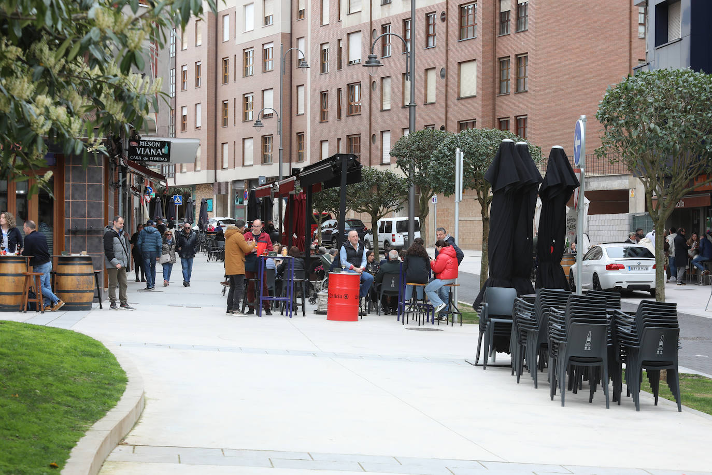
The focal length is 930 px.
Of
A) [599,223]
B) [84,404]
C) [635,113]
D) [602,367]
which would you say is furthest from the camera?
[599,223]

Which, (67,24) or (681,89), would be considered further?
(681,89)

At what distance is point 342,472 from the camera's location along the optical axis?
612 cm

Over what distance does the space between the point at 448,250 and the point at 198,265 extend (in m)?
21.9

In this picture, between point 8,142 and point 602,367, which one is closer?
point 8,142

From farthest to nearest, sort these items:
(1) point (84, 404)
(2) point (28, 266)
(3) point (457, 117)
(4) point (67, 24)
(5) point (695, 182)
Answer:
(3) point (457, 117)
(5) point (695, 182)
(2) point (28, 266)
(1) point (84, 404)
(4) point (67, 24)

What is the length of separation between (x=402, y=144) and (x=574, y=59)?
1638 cm

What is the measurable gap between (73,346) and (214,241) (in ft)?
100

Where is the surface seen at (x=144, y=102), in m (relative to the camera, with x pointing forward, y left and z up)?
(4.60, 1.04, 0.66)

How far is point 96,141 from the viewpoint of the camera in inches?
212

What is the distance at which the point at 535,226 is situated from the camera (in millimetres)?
47406

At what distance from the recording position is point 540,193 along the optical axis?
13656mm

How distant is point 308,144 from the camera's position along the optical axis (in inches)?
2532

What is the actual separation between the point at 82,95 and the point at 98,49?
859 millimetres

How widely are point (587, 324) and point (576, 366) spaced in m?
1.03

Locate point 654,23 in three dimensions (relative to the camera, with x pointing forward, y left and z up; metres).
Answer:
(34.56, -11.05, 7.91)

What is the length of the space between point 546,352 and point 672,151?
12.0 meters

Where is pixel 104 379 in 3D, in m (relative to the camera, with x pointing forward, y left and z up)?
(8.62, 2.32, -1.31)

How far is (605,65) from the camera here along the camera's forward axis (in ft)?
164

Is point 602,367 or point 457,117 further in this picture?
point 457,117

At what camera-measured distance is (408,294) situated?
1817 cm

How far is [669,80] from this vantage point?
2130 cm

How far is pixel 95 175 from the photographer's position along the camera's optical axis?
61.0 ft
